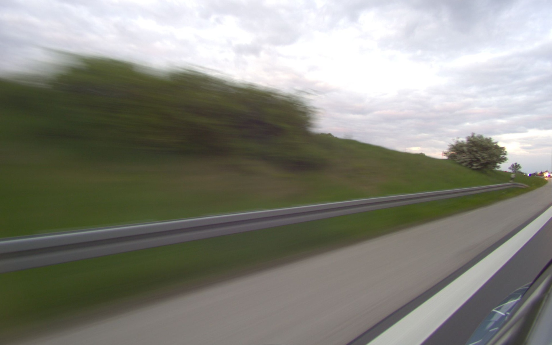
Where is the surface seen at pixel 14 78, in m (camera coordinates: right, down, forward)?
(-8.17, -2.76, 9.04)

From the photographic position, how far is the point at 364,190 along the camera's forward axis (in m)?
12.2

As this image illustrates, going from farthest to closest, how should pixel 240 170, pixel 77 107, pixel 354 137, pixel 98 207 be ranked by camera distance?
pixel 354 137 → pixel 240 170 → pixel 77 107 → pixel 98 207

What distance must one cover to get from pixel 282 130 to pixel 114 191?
811 cm

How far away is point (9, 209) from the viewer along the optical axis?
5.24 m

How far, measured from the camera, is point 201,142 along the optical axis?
1043cm

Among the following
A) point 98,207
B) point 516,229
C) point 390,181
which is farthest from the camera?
point 390,181

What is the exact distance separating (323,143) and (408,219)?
1047 centimetres

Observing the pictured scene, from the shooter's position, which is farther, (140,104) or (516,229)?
(140,104)

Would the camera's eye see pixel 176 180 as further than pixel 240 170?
No

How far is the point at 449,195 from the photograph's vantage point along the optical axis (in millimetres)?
10667

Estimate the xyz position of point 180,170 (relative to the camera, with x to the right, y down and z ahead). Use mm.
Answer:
(-2955, 24, 9208)

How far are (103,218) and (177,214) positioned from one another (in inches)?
55.4

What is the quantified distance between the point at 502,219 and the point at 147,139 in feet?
36.9

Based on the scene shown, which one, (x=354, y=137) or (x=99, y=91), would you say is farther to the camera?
(x=354, y=137)

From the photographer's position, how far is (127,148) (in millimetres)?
8731

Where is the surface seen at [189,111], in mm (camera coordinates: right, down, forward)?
(-3250, -2159, 11211)

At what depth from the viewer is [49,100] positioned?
8.20m

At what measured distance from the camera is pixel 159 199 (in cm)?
720

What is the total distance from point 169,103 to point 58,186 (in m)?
4.24

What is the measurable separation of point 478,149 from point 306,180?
107 ft

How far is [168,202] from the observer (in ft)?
23.2

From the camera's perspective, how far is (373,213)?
8050 millimetres
